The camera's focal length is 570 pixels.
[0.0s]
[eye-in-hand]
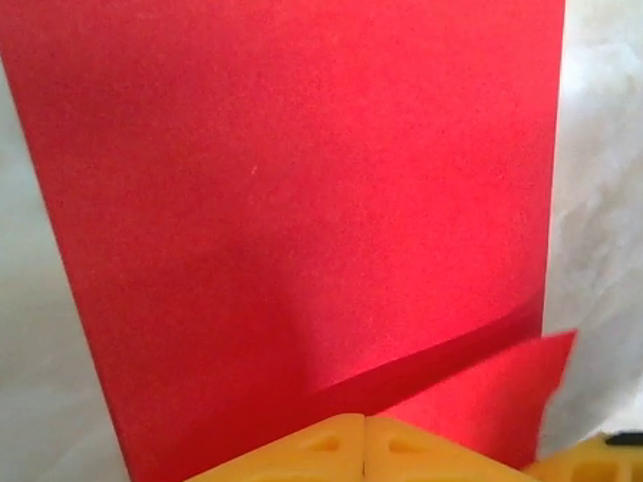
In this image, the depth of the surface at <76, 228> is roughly 0.074 meters.
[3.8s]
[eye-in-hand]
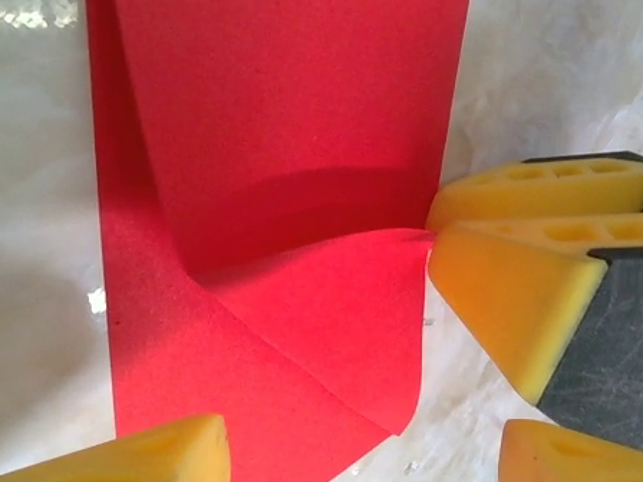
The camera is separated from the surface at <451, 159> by 0.160 meters.
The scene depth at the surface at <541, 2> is 0.165 meters.
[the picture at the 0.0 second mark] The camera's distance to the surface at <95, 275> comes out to 0.077 meters.
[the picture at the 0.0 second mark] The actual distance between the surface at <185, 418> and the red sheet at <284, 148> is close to 0.046 meters.
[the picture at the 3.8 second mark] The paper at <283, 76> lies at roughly 0.109 meters from the camera.
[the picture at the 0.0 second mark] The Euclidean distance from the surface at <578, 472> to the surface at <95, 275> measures 0.108 meters.
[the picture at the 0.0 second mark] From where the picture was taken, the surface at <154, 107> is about 0.074 meters away.
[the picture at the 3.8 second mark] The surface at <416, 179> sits 0.151 meters from the camera.
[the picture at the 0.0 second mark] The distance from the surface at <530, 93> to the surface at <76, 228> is 0.085 meters.
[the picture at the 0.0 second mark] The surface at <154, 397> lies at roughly 0.087 meters from the camera.
